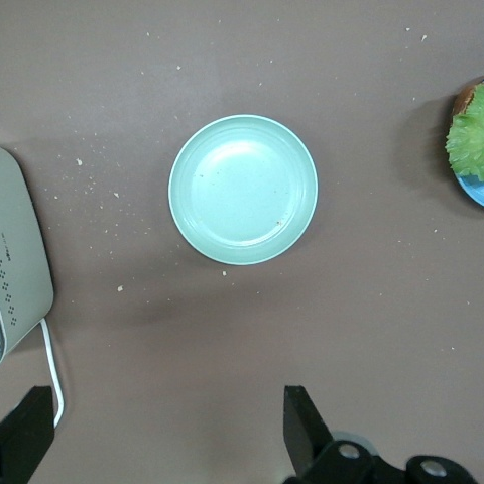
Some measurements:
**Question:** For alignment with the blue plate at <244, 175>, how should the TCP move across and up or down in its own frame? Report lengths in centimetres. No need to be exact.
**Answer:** 8 centimetres to the right and 13 centimetres up

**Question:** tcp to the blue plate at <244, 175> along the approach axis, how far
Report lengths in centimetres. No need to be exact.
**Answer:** 38 centimetres

